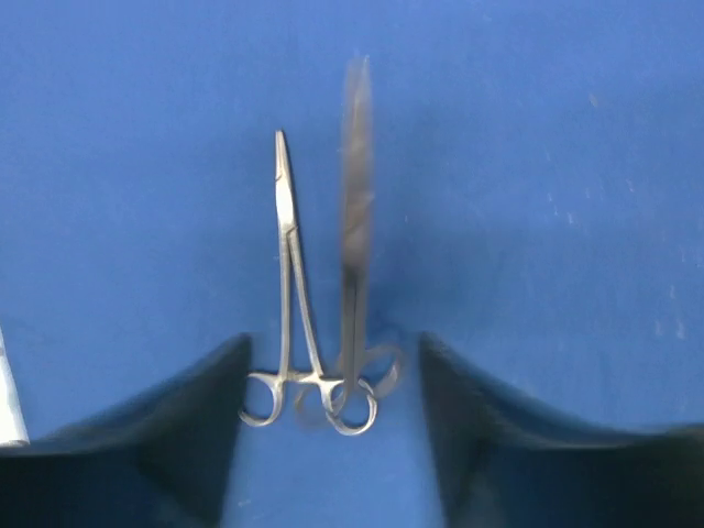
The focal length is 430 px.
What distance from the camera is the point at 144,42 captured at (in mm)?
192

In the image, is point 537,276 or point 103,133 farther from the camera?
point 103,133

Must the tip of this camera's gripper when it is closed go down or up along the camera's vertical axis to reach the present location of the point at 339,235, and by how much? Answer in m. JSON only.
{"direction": "up", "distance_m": 0.038}

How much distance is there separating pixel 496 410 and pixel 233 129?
0.536ft

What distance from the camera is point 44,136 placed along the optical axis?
21.4 cm

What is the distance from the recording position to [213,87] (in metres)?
0.189

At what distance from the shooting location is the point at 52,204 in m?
0.221

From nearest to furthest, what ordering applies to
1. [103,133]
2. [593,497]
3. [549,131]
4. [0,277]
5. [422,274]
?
[593,497], [549,131], [422,274], [103,133], [0,277]

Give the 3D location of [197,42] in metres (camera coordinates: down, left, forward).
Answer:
(-0.099, 0.071, 0.187)

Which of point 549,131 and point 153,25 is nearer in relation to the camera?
point 549,131

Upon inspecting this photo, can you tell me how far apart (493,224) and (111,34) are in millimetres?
192

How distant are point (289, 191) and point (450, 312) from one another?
88 millimetres

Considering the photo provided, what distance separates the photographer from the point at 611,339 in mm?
172

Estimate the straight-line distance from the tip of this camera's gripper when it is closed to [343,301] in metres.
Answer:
0.048

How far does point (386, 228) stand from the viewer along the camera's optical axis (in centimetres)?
18.4

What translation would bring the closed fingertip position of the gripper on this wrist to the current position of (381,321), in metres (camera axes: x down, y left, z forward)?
(0.000, -0.018, 0.045)

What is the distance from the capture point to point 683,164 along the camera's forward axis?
15.5cm

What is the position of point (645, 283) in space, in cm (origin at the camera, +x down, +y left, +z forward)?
(0.6, -11.2, 16.6)

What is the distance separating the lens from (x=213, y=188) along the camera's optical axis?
19.8 centimetres

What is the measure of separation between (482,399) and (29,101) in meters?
0.253

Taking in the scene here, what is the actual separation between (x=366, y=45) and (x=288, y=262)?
0.318 feet

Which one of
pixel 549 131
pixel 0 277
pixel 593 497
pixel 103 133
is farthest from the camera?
pixel 0 277

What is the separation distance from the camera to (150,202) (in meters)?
0.207

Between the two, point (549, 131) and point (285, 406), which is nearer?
point (549, 131)

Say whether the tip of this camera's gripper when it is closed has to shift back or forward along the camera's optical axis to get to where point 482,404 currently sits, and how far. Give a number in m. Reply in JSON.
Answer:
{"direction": "back", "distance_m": 0.063}

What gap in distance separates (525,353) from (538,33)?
0.412ft

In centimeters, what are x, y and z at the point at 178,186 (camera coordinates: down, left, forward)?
(-3.8, 8.5, 20.2)
